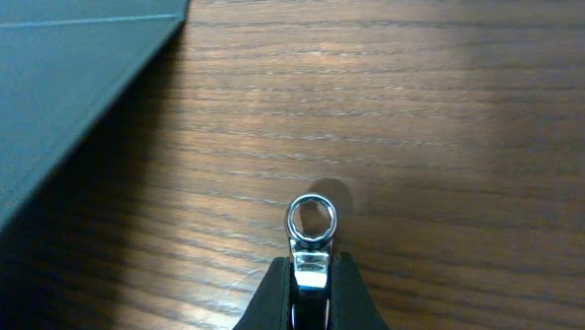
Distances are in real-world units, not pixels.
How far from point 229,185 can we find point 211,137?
2.1cm

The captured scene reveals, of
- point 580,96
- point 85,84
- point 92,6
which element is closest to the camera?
point 580,96

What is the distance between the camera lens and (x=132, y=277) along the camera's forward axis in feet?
0.392

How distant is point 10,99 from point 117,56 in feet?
0.154

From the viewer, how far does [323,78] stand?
0.378 ft

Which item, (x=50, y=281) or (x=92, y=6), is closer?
(x=50, y=281)

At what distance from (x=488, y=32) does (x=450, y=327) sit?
9.2 centimetres

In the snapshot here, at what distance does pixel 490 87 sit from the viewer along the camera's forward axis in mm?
100

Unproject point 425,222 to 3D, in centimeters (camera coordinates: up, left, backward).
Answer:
(-1.7, -4.0, -9.7)

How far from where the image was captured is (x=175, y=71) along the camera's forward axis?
0.134m

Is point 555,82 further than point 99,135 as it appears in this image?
No

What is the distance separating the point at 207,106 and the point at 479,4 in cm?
10.2

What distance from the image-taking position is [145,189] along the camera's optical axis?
0.413 feet

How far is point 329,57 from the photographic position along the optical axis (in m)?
0.116

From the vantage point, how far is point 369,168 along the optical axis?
105mm

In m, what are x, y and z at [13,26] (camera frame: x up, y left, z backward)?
(0.075, 0.150, -0.169)

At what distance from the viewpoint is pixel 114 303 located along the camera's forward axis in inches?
4.69

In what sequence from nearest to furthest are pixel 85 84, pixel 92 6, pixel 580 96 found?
pixel 580 96 → pixel 85 84 → pixel 92 6

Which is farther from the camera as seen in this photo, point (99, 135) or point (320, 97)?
point (99, 135)

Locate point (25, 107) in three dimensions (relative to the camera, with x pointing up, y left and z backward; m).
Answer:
(0.022, 0.102, -0.120)

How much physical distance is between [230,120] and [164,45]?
0.158 feet

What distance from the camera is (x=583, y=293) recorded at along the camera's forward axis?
0.274 feet

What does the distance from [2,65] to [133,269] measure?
0.121m
